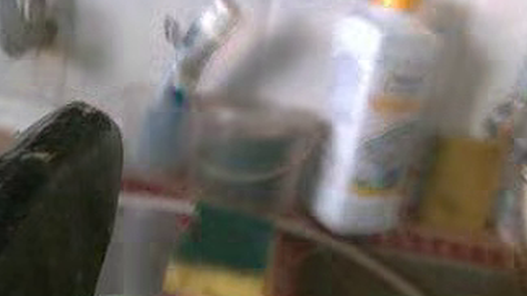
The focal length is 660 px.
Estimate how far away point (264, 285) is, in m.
0.46
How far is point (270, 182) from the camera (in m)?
0.56
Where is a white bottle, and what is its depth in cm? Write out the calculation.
Pixel: (386, 51)
Endpoints: (331, 100), (421, 113)
Span in the image = √((421 - 331)² + (113 - 100)²) = 91 px
True span ≈ 8.0 cm
Distance from the camera = focal length × true span / span in the image = 660 × 8.0 / 91 = 58.0 cm
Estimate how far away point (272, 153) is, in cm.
56.3
